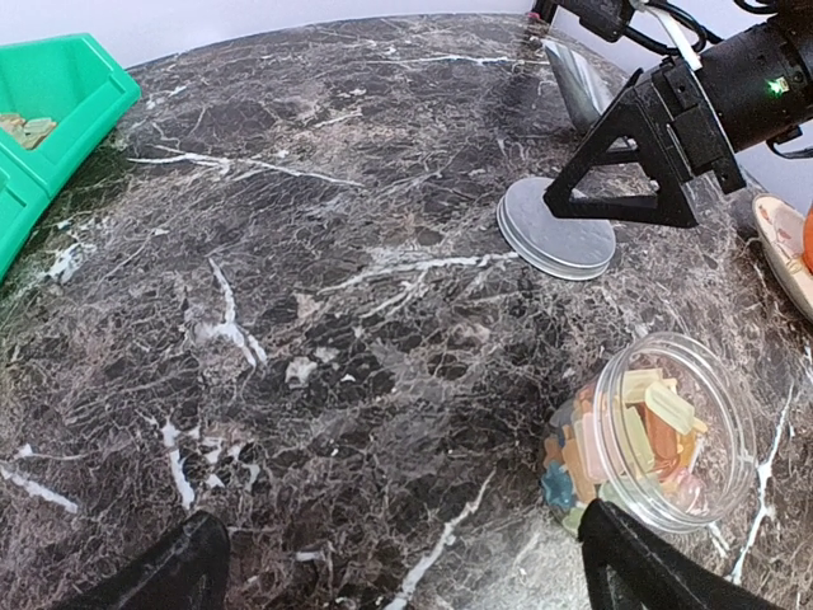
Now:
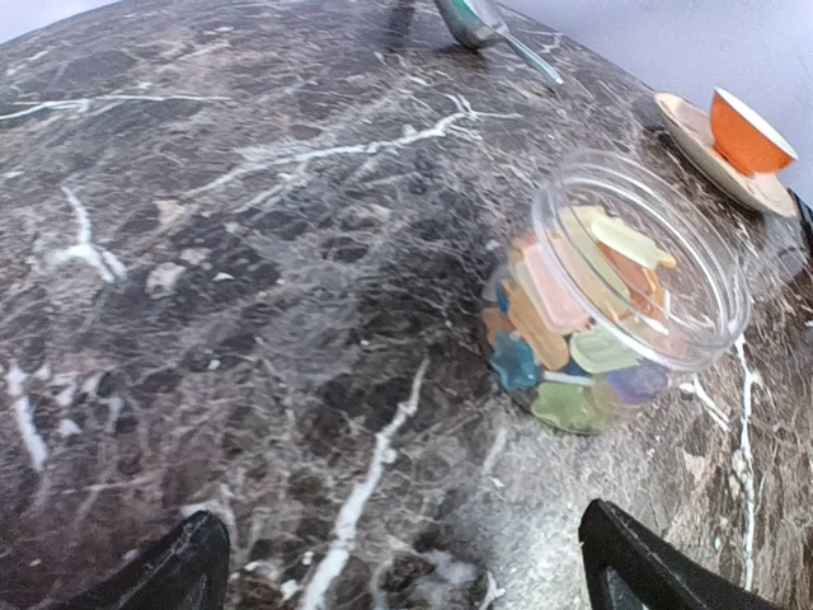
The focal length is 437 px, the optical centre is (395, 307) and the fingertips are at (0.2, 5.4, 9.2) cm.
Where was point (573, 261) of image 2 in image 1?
[614, 433]
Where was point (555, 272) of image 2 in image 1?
[598, 441]
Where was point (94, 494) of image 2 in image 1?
[231, 533]
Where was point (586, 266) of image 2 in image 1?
[624, 437]
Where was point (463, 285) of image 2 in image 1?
[535, 410]
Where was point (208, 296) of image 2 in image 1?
[335, 394]
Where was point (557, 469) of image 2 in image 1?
[569, 569]
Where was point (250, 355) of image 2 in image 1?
[363, 449]
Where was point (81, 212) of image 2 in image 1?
[227, 291]
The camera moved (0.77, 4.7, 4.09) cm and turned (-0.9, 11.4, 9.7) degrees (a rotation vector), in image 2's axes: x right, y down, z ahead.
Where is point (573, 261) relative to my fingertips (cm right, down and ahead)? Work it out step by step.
Same point in image 1: (614, 433)
Lens distortion: too large to triangulate
Depth by eye ≈ 11.4 cm
Right of the camera ≈ 4.9 cm
Down from the camera ≈ -1.3 cm
From the fingertips = (right, down, depth) - fingertips = (4.9, -1.3, 11.4) - (0.2, 5.4, 9.2) = (4.7, -6.7, 2.2) cm
Would closing now pinch that exact spot? no
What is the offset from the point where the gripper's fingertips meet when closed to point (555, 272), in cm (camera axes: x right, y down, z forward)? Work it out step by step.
Same point in image 1: (598, 441)
Lens distortion: too large to triangulate
Depth by eye ≈ 11.6 cm
Right of the camera ≈ 4.5 cm
Down from the camera ≈ -1.0 cm
From the fingertips = (right, down, depth) - fingertips = (4.5, -1.0, 11.6) - (0.2, 5.4, 9.2) = (4.3, -6.4, 2.4) cm
Would closing now pinch that exact spot? no
